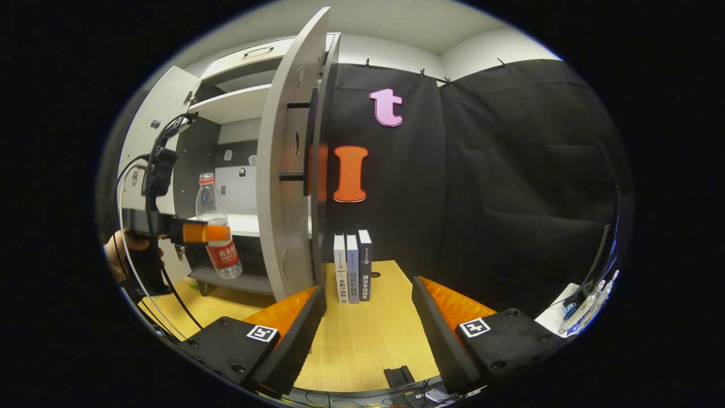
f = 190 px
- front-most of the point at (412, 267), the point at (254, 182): point at (254, 182)
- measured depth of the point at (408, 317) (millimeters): 487
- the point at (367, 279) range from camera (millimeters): 561
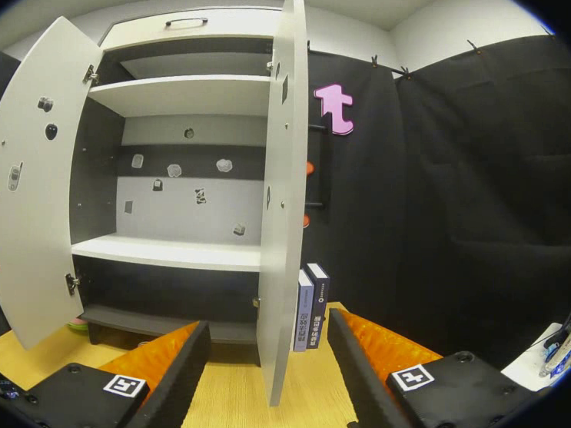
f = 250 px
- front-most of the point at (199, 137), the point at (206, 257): point at (206, 257)
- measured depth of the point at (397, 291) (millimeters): 986
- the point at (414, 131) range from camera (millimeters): 949
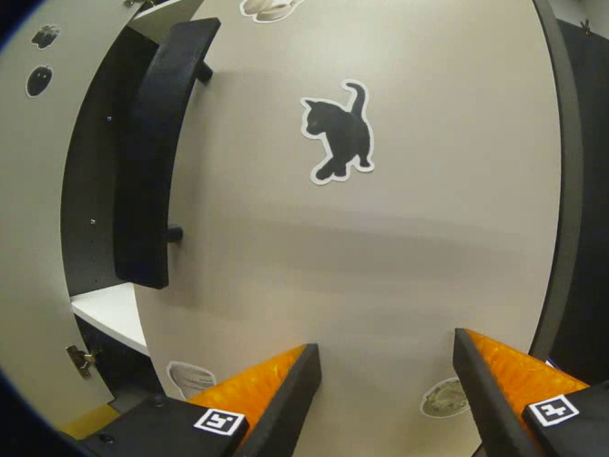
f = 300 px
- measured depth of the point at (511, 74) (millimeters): 110
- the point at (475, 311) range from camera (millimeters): 128
